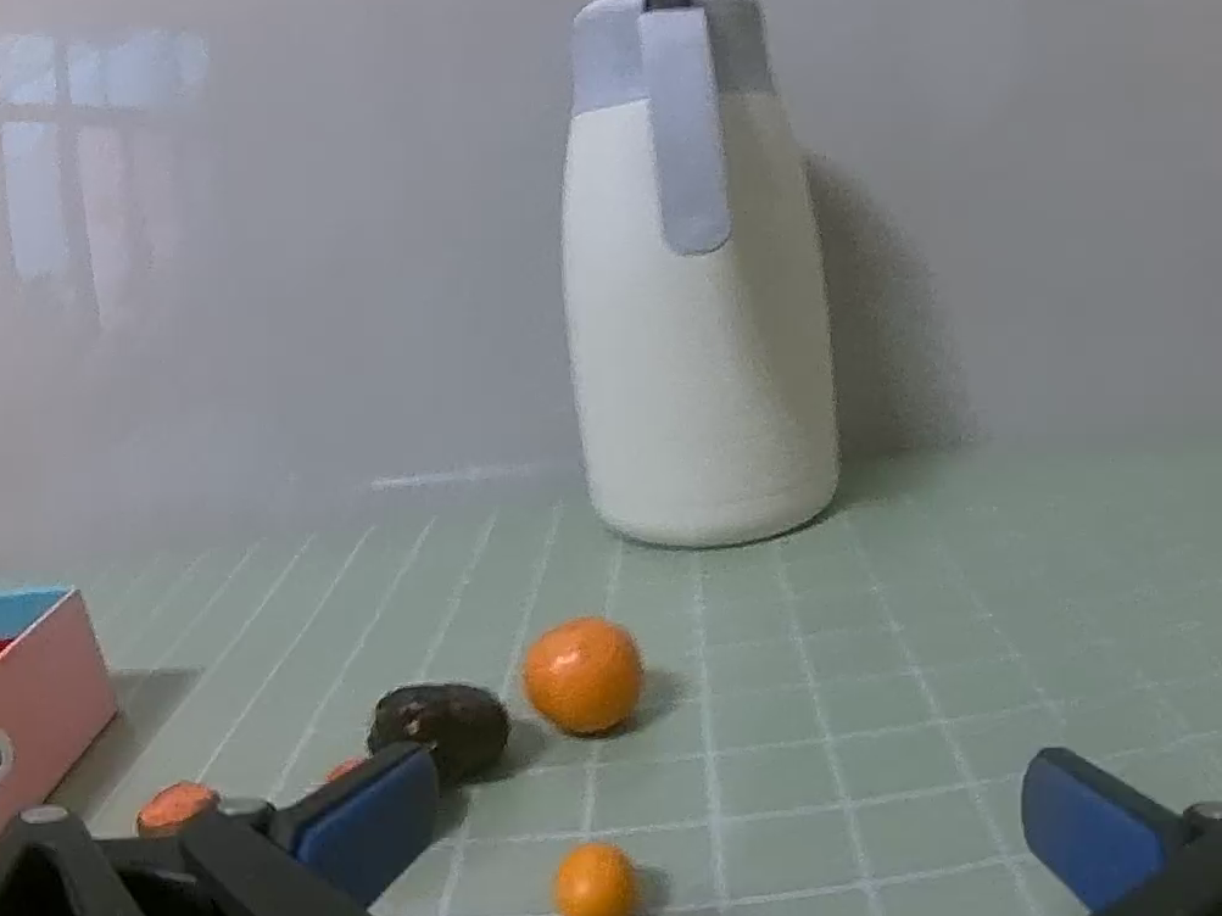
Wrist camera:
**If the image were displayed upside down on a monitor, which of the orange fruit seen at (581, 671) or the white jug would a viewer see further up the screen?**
the orange fruit

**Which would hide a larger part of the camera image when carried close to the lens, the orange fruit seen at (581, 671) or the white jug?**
the white jug

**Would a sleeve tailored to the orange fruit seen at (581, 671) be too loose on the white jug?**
no

